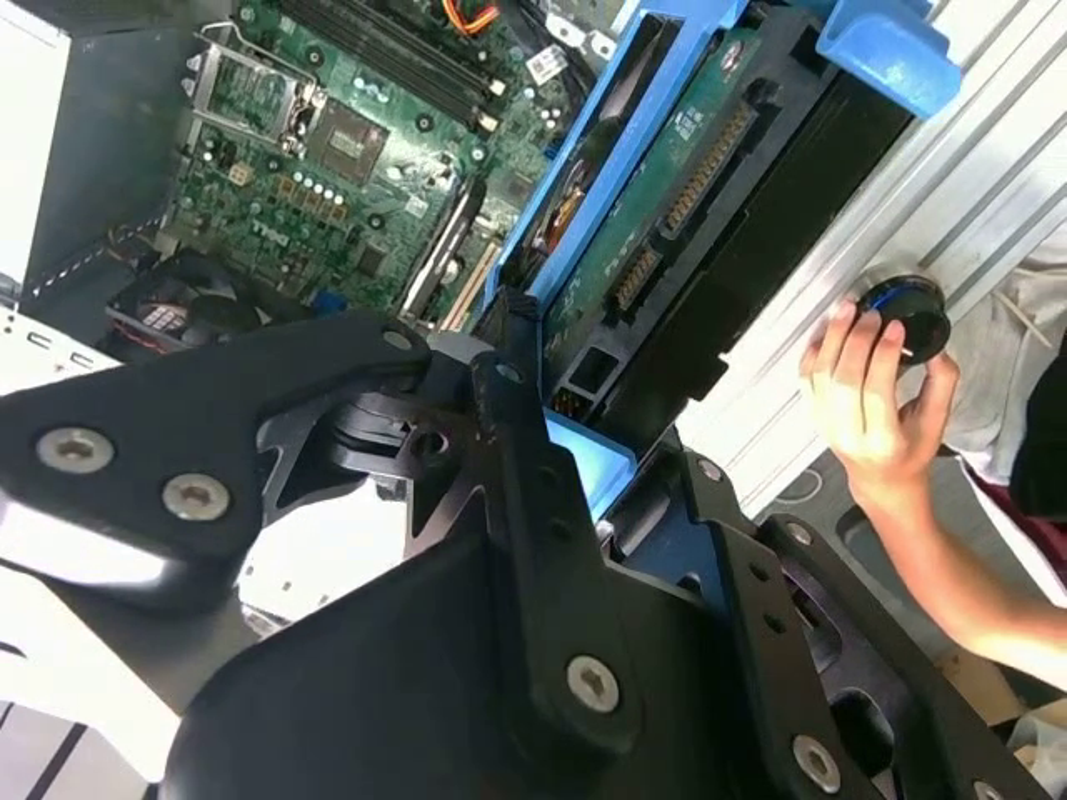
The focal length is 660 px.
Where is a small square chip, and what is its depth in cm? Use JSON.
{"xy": [345, 142], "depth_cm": 42.5}
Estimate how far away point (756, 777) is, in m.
0.066
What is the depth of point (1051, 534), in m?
0.807
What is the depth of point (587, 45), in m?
0.275
